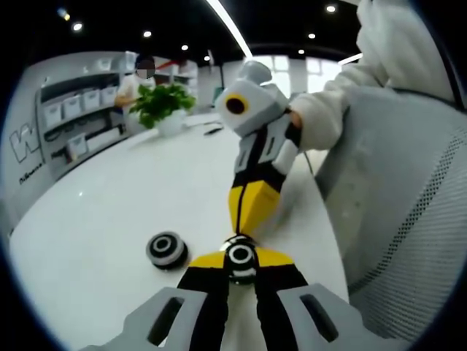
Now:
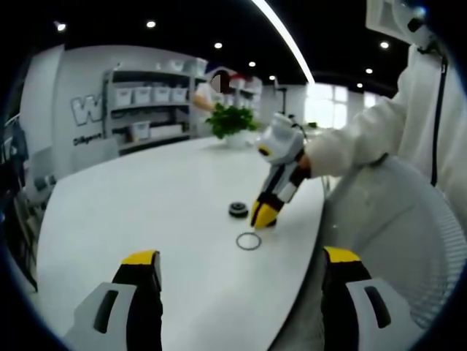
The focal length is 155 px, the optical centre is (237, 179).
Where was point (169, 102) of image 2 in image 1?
[100, 106]
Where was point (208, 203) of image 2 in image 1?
[122, 241]
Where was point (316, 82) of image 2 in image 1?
[254, 55]
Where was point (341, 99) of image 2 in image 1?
[282, 67]
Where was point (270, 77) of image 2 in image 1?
[205, 58]
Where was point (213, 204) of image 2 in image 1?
[129, 241]
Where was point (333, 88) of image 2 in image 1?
[273, 58]
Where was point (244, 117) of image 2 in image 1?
[174, 94]
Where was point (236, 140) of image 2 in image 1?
[169, 125]
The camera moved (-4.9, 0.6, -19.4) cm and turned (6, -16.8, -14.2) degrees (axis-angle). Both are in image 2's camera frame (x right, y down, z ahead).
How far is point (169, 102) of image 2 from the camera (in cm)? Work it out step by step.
Same point in image 1: (100, 106)
Lens distortion: too large to triangulate
Depth ≈ 201.5 cm
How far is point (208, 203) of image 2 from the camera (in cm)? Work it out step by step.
Same point in image 1: (122, 241)
Lens distortion: too large to triangulate
Depth ≈ 37.9 cm
